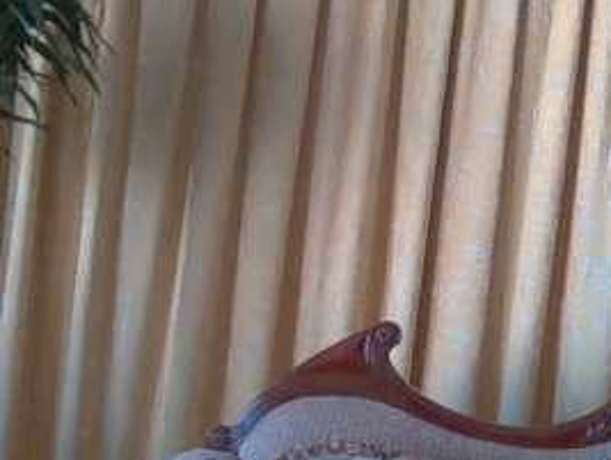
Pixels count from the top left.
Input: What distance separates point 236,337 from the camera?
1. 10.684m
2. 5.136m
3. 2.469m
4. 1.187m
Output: 3
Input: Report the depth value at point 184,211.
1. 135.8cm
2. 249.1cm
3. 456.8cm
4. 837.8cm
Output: 2
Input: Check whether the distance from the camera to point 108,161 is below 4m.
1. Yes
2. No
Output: 1
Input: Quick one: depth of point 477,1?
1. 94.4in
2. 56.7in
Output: 1
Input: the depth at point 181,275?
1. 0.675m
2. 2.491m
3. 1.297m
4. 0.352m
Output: 2
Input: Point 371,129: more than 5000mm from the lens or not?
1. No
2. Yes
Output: 1
